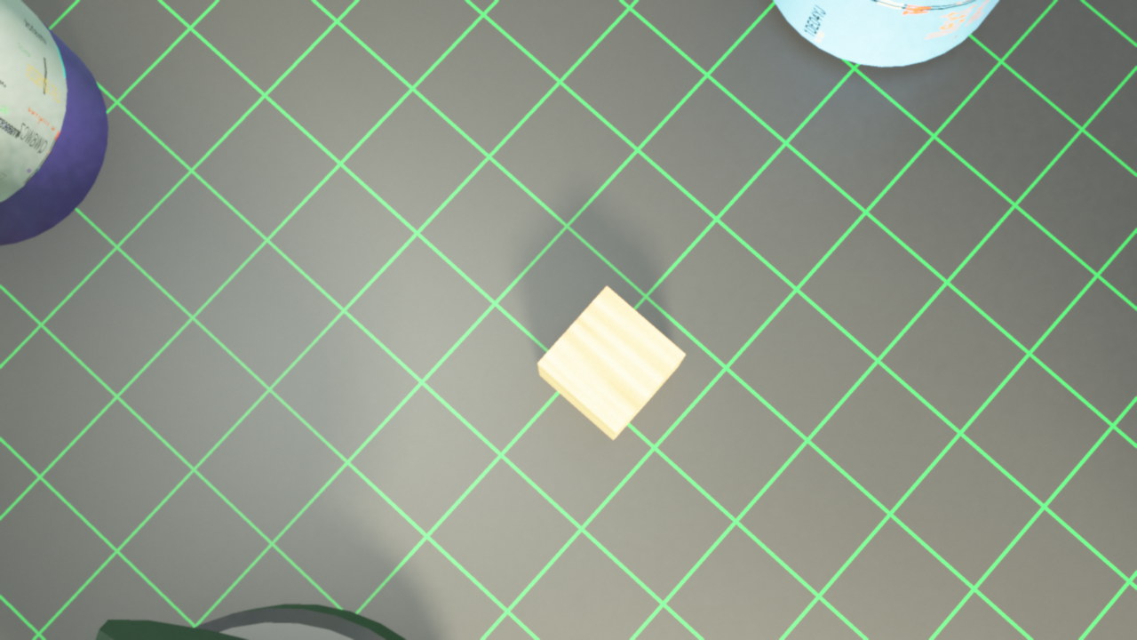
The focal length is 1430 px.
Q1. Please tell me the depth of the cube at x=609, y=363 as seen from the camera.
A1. about 43.3 cm

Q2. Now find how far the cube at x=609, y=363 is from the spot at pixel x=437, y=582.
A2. about 9.2 cm

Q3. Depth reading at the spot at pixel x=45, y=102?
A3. about 42.1 cm

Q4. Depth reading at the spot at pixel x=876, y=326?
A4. about 46.7 cm

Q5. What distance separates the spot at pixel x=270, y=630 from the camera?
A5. about 41.8 cm

